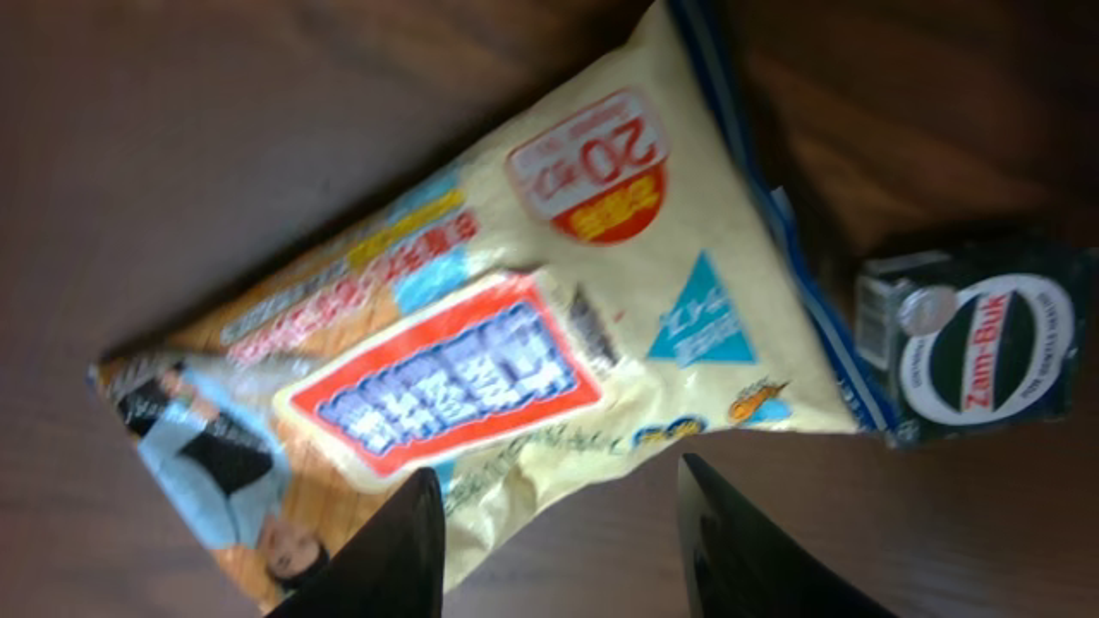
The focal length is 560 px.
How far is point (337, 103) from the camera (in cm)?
16.5
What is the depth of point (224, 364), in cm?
16.5
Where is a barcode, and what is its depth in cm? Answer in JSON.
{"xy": [871, 292], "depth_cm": 18.4}
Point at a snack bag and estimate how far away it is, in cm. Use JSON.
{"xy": [552, 320], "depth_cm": 15.0}
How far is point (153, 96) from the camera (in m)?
0.161
